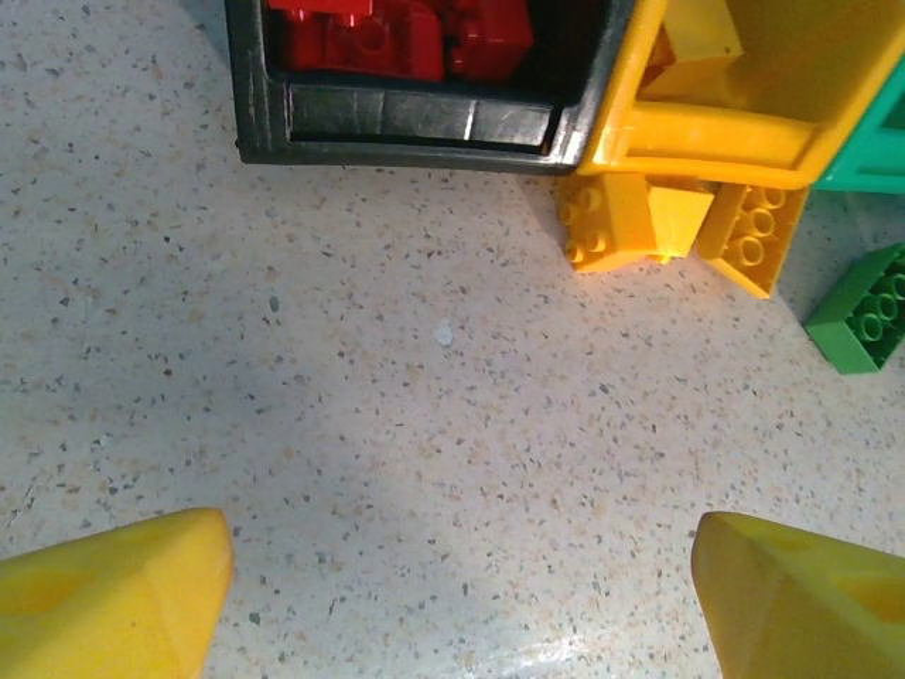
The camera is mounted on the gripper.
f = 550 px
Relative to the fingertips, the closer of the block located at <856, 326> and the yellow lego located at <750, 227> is the yellow lego.
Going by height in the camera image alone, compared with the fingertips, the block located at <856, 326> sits higher.
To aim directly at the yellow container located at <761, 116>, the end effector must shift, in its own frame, up.
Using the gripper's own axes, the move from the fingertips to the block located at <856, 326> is 185 mm to the right, 38 mm down and 166 mm forward.
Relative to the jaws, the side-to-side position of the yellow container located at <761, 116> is 120 mm to the right.
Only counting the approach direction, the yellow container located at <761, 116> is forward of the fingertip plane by 171 mm.
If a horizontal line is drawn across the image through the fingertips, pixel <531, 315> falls above it.
